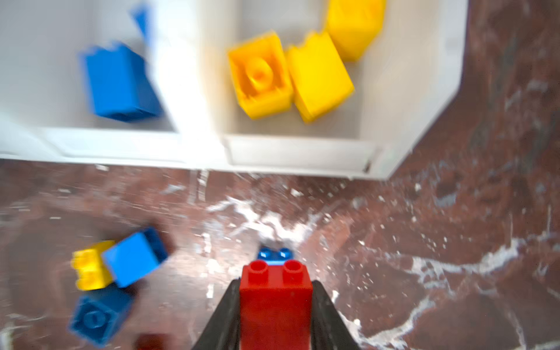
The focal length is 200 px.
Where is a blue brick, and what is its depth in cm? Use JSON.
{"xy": [123, 97], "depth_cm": 13.3}
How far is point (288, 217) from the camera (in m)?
0.17
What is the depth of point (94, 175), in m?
0.17
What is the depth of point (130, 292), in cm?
18.1
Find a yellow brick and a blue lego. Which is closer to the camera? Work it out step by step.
Yellow brick: at (323, 85), depth ≈ 12.6 cm
Blue lego: at (133, 258), depth ≈ 16.2 cm
Compare the depths: 12.6 < 16.2
Closer to the camera: yellow brick
